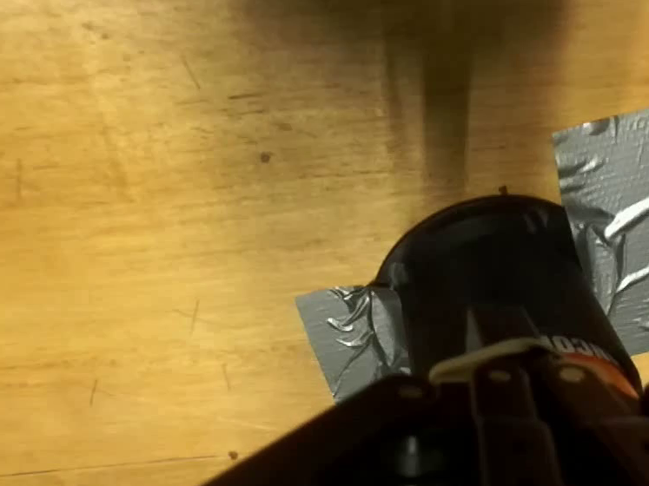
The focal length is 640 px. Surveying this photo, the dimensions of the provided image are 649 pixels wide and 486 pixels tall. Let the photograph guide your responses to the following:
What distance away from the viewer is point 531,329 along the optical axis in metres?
0.151

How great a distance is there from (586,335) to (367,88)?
11.5 centimetres

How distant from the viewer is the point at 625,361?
8.15 inches

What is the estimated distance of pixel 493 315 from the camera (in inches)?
6.29

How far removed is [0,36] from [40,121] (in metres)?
0.030

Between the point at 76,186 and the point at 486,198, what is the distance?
0.158 metres

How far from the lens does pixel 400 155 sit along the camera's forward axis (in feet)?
0.795

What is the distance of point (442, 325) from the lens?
0.741 feet

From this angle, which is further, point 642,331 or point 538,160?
point 642,331

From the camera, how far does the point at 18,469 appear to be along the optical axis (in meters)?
0.342

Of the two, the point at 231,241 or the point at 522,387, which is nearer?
the point at 522,387

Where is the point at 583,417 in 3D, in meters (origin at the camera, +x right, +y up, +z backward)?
(0.045, -0.031, -0.107)

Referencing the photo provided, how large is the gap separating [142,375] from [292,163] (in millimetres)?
132

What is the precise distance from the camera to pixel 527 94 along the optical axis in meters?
0.228

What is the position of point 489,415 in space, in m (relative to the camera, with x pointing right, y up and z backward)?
(0.028, -0.029, -0.106)

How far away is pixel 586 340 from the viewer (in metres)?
0.205

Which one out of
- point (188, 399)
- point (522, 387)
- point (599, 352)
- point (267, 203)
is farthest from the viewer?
point (188, 399)

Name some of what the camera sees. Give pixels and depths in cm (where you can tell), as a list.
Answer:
- jar (493, 265): 23.4 cm
- pale rubber band (460, 365)
